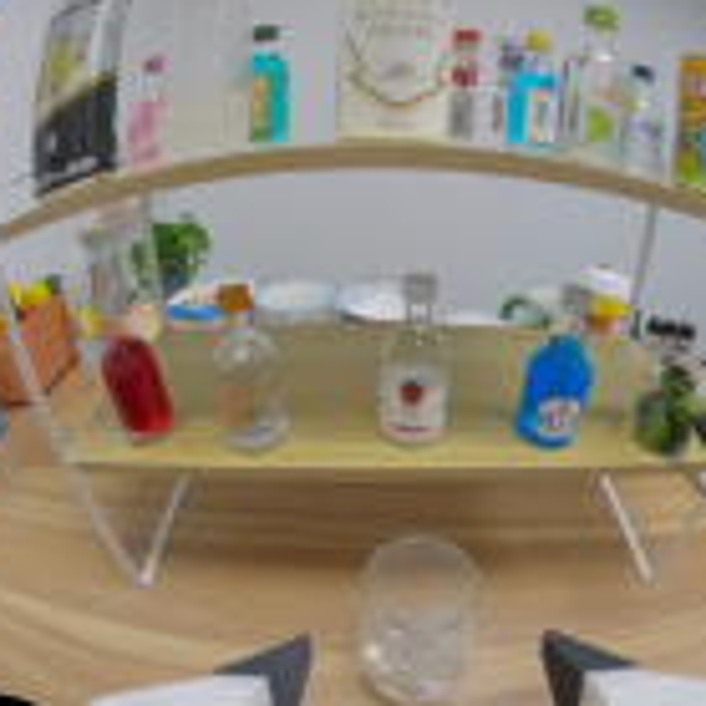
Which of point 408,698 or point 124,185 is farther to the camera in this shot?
point 408,698

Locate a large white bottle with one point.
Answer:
(393,22)

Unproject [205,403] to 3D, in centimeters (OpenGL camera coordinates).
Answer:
(-10.8, -3.3, -30.9)

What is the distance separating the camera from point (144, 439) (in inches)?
10.50

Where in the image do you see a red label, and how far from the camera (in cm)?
(413,393), 23.7 cm

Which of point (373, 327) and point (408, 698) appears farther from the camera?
point (373, 327)

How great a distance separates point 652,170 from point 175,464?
0.384 m

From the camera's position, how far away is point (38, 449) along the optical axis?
1.713 feet

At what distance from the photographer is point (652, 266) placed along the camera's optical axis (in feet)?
6.312

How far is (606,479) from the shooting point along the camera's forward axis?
42.2 centimetres

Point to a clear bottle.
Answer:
(246, 378)

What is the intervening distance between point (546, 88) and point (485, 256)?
1856 mm

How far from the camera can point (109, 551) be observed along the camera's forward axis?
372 mm

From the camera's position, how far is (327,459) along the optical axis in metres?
0.250

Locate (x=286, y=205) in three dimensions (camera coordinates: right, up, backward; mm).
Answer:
(-315, 683, -1953)

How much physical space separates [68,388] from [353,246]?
154.7 centimetres

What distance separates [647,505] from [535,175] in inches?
16.09

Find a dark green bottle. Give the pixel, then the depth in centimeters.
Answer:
(667, 398), 22.5 centimeters

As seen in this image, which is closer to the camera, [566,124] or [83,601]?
[566,124]

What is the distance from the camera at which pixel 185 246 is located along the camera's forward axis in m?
1.365

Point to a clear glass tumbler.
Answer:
(419, 617)

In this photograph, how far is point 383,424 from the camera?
0.853 ft
